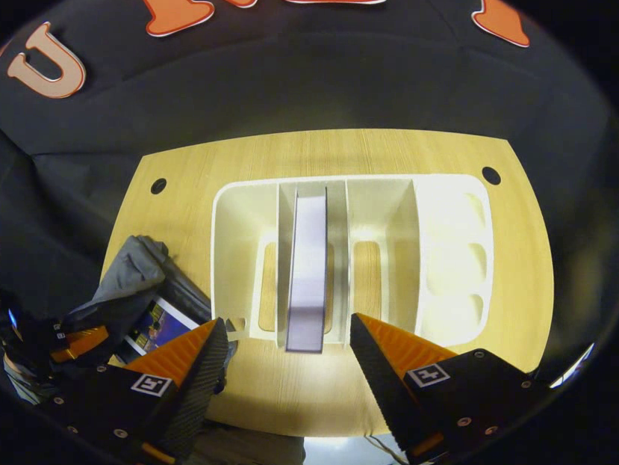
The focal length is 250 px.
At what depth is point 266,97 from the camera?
15.85 inches

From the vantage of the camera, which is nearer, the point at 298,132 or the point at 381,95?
the point at 381,95

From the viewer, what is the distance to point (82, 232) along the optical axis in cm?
66.0

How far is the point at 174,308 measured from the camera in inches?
14.99

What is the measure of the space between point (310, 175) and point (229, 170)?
19.8 centimetres

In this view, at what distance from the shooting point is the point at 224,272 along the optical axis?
30.7 cm

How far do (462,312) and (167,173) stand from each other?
729mm

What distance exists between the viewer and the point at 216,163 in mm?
545

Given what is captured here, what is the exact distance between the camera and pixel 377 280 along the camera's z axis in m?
0.39

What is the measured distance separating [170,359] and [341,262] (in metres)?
0.33

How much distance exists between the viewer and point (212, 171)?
0.54 m

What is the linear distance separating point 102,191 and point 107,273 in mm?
490

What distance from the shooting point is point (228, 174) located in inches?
20.74

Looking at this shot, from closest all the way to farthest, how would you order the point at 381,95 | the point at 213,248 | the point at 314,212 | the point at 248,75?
the point at 314,212
the point at 213,248
the point at 248,75
the point at 381,95

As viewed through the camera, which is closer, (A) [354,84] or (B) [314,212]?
(B) [314,212]

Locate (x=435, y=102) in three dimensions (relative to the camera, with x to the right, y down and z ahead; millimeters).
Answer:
(276, -300, 380)

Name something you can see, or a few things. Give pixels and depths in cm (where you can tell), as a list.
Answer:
- bag (126, 289)
- cream bookshelf (447, 247): 24.5 cm
- blue cover (157, 322): 37.0 cm
- wooden table (530, 263)

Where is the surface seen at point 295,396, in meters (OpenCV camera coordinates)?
(-0.012, 0.320, 0.322)
